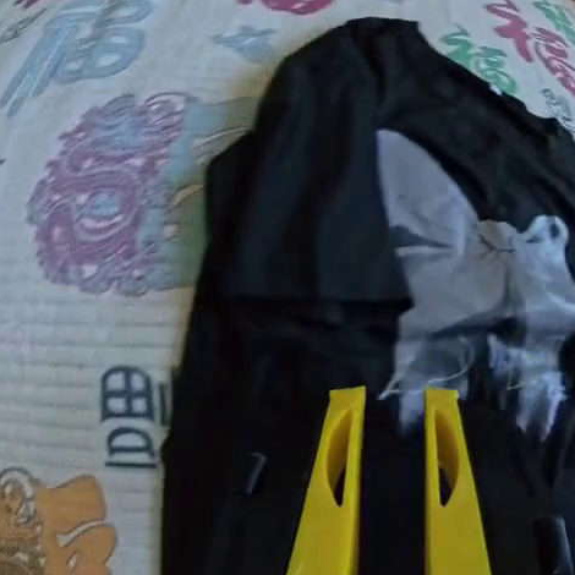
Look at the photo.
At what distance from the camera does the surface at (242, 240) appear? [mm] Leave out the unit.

232

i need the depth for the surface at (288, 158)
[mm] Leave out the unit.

261

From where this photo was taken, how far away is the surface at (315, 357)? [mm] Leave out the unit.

233

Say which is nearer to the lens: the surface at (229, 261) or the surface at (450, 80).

surface at (229, 261)

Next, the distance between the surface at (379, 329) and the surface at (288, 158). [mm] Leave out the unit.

146

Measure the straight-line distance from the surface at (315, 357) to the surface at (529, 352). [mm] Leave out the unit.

209

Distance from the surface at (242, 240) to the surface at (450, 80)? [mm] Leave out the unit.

298

